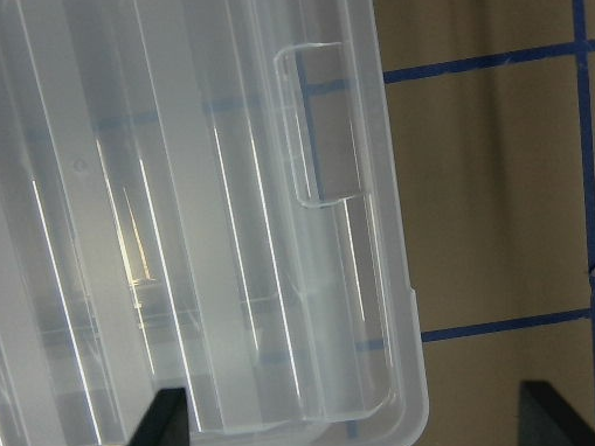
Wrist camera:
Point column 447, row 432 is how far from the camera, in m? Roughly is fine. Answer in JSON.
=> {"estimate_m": 0.53}
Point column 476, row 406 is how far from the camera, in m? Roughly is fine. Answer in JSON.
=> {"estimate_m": 0.52}
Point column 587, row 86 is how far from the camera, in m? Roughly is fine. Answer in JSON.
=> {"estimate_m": 0.45}
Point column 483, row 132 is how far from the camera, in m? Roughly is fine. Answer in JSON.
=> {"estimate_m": 0.46}
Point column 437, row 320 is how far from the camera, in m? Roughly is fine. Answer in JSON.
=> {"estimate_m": 0.50}
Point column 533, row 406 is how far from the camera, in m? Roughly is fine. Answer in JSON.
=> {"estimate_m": 0.14}
